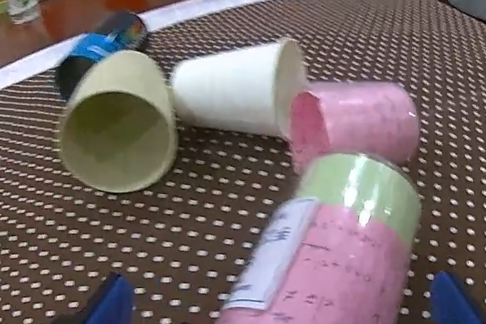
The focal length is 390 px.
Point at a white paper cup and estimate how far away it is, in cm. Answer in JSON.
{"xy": [243, 89], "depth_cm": 25.3}
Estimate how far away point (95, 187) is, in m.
0.250
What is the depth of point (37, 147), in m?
0.310
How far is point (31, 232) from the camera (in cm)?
23.7
